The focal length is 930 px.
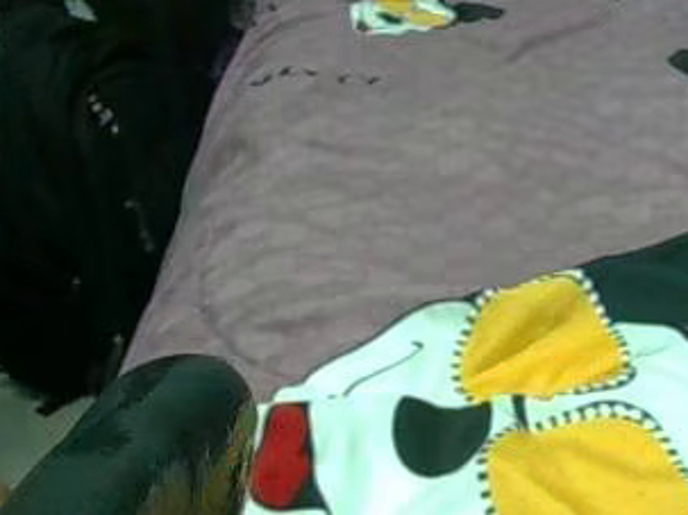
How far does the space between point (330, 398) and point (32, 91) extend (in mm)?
695

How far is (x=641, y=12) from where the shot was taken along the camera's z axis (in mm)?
771

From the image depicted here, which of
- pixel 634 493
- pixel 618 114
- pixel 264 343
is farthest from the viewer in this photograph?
pixel 618 114

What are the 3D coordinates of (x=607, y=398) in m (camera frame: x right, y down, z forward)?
(0.093, 0.050, 0.316)

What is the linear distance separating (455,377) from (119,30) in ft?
2.711

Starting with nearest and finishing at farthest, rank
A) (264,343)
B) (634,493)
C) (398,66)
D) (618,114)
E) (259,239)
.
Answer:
1. (634,493)
2. (264,343)
3. (259,239)
4. (618,114)
5. (398,66)

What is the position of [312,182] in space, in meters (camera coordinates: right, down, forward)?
(-0.016, -0.040, 0.527)

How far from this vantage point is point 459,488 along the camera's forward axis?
0.285m

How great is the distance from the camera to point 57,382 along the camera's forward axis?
1057 millimetres

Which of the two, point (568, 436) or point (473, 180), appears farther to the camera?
point (473, 180)

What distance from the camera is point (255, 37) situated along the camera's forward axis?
2.704ft

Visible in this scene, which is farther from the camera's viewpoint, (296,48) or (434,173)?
(296,48)

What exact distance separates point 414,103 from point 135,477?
57.2 centimetres

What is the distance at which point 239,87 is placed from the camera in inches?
28.68

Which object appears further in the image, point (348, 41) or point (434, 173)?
point (348, 41)

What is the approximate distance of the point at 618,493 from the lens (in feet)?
0.896

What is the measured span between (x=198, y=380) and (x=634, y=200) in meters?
0.412

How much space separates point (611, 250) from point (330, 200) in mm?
156

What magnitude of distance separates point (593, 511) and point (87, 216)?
790 millimetres

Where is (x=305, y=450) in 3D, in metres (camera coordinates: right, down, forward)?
(-0.013, 0.066, 0.314)

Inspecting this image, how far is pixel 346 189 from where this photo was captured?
1.688 ft

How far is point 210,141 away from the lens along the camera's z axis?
2.183ft

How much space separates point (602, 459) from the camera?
0.287 metres
